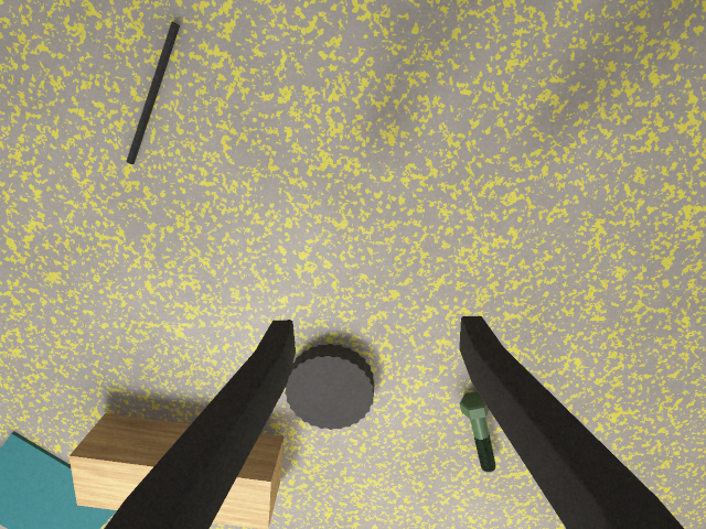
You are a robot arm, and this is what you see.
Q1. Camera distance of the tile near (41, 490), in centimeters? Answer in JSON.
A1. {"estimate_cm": 33}

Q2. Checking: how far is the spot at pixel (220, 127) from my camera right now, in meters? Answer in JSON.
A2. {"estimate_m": 0.23}

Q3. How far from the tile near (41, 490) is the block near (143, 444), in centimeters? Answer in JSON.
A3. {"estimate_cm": 12}

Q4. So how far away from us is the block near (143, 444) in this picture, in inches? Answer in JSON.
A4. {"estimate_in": 11}

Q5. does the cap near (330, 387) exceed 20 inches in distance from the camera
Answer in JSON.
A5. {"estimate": false}

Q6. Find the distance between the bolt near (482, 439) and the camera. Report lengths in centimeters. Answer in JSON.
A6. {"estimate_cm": 28}

